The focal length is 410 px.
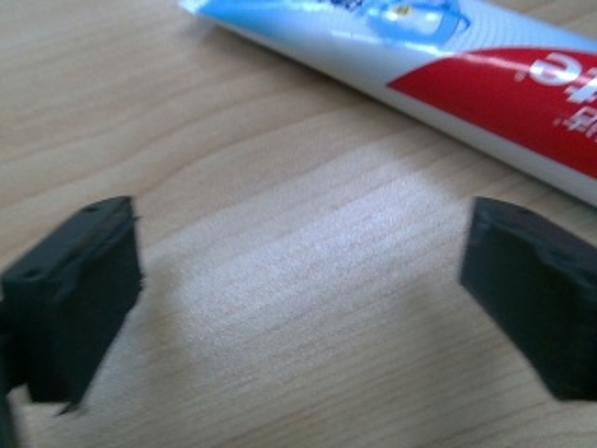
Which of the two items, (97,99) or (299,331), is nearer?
(299,331)

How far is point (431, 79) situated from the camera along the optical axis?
0.381 ft

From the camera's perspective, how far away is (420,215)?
0.411 ft

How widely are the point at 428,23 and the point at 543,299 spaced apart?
0.084 metres

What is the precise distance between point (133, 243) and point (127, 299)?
0.012 meters

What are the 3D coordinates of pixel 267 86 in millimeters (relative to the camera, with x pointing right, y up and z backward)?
(-11, 47, -139)

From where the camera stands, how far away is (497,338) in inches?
4.45

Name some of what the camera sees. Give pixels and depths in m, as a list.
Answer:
- toothpaste tube (478, 84): 0.113 m

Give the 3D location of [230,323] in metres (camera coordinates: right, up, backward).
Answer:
(-0.019, -0.027, -0.109)

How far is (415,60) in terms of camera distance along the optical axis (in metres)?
0.116

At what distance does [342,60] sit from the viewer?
12.5 cm

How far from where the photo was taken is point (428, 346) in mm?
111

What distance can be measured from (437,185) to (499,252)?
0.156 ft

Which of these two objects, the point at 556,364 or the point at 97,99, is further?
the point at 97,99

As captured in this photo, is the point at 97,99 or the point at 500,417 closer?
the point at 500,417

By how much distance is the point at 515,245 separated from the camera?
0.265 feet

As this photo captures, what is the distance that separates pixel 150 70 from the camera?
0.139 meters
